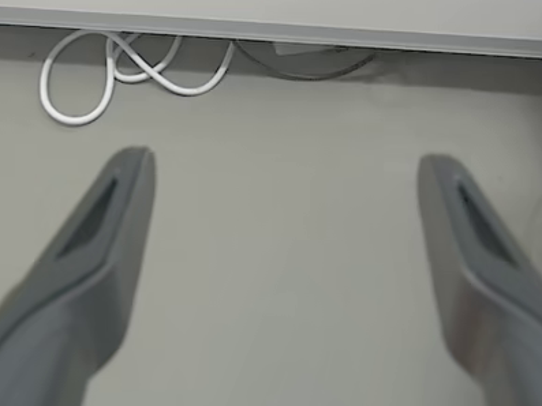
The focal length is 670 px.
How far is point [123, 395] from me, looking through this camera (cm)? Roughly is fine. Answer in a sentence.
Looking through the camera, point [123, 395] is about 48 cm away.
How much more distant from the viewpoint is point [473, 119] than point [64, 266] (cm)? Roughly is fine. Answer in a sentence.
In this image, point [473, 119] is behind point [64, 266] by roughly 58 cm.
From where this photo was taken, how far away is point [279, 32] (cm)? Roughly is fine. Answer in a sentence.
From where the picture was taken, point [279, 32] is about 64 cm away.
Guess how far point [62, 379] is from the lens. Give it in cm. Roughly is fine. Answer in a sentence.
Point [62, 379] appears at a camera distance of 7 cm.
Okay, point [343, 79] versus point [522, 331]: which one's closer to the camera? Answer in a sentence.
Of point [343, 79] and point [522, 331], nearest the camera position is point [522, 331].
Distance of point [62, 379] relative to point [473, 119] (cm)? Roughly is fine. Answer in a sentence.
The distance separating point [473, 119] and point [62, 379] is roughly 64 cm.
